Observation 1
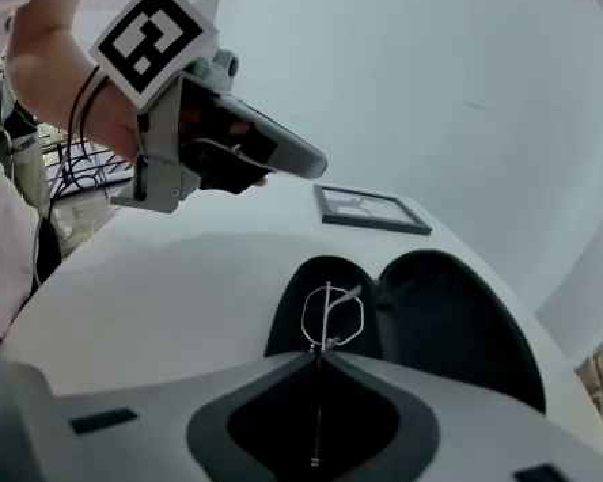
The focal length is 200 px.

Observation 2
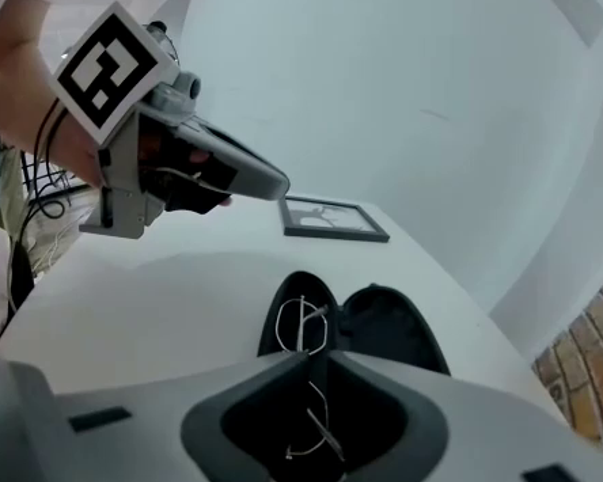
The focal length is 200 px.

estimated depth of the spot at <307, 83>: 69.0 cm.
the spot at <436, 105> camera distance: 45.5 cm.
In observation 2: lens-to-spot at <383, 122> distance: 57.0 cm.
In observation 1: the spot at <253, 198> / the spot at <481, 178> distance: 59.2 cm.
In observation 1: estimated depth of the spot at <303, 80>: 79.3 cm.
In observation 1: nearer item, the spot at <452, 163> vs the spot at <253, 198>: The spot at <253, 198>.
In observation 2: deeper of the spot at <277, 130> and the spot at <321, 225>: The spot at <277, 130>.
